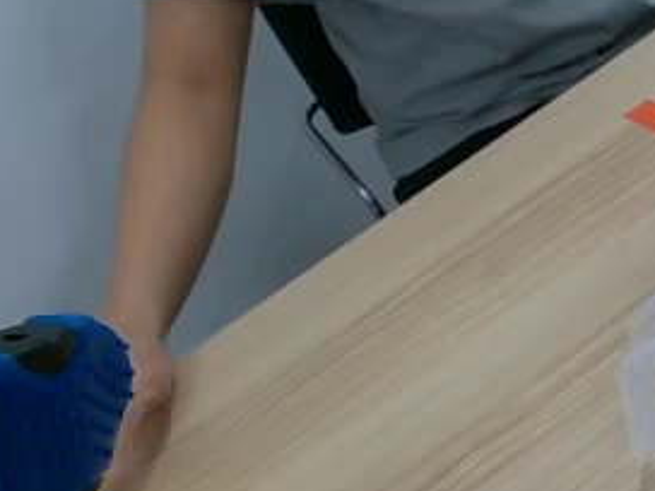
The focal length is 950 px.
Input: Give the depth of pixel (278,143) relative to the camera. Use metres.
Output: 1.077 metres
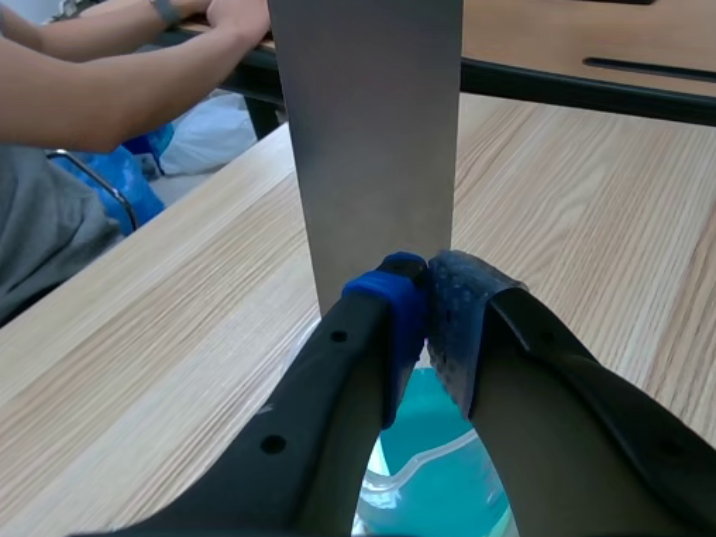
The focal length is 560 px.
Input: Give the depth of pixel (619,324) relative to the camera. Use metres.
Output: 0.309 metres
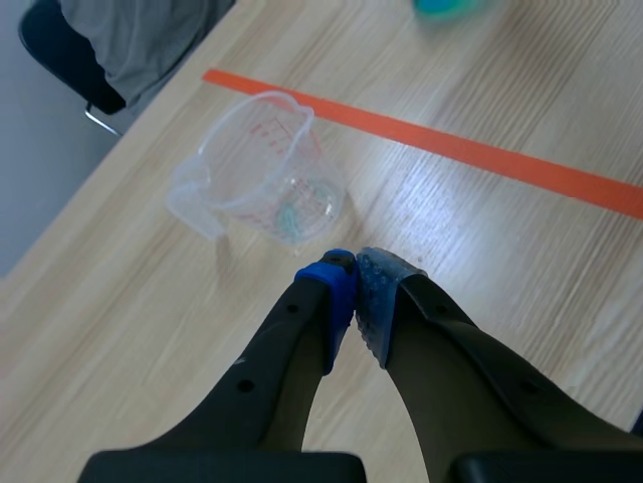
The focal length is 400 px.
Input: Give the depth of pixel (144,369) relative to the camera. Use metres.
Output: 0.334 metres
